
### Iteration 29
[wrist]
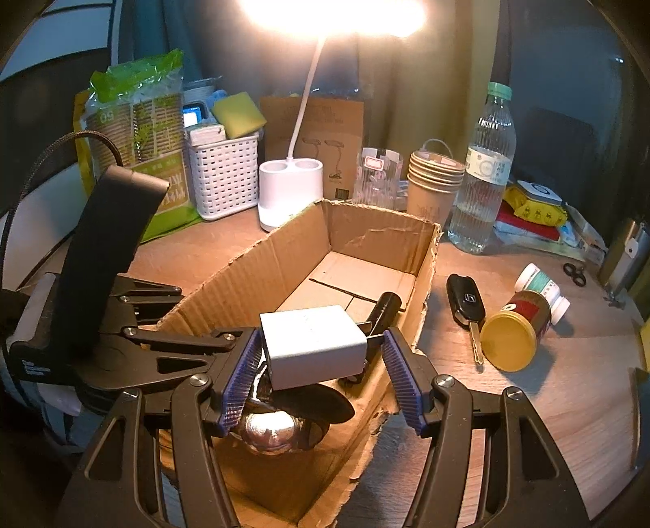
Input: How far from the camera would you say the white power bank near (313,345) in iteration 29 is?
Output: 3.9 inches

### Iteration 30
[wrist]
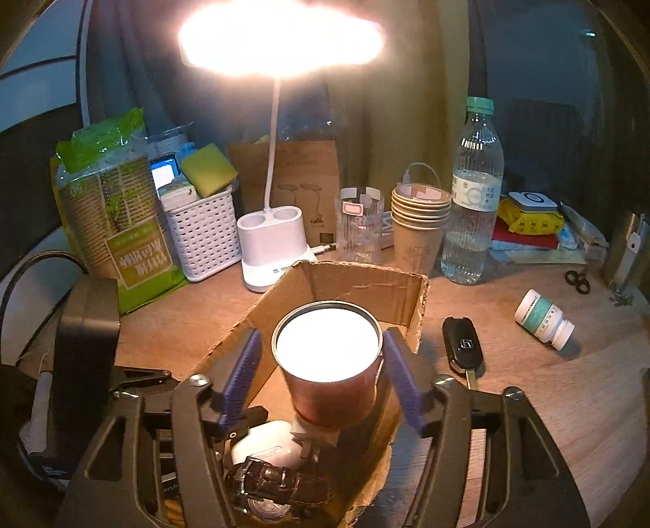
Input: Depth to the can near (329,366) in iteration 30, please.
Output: 4.5 inches
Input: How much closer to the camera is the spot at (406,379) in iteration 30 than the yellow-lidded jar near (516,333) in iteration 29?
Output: 2.7 inches
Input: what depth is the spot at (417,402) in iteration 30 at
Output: 2.6 inches
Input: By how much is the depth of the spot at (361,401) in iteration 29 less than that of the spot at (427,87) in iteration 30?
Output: 5.9 inches
